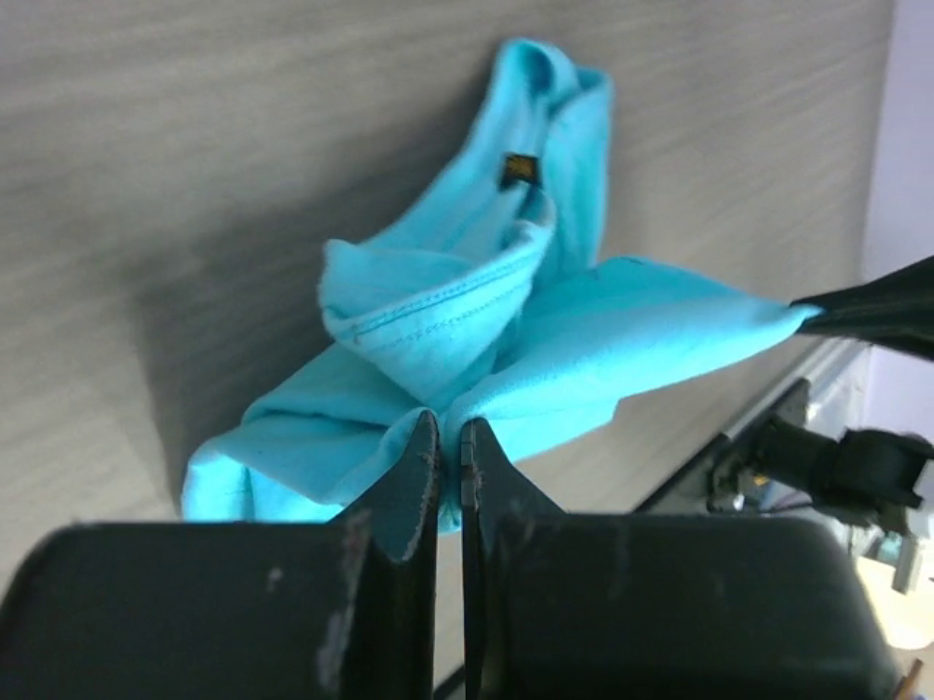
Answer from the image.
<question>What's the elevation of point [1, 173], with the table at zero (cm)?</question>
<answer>It's 0.0cm up.</answer>
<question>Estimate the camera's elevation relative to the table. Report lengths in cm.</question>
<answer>It's 23.7cm up.</answer>
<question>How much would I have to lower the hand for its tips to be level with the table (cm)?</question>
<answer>The drop is 12.9cm.</answer>
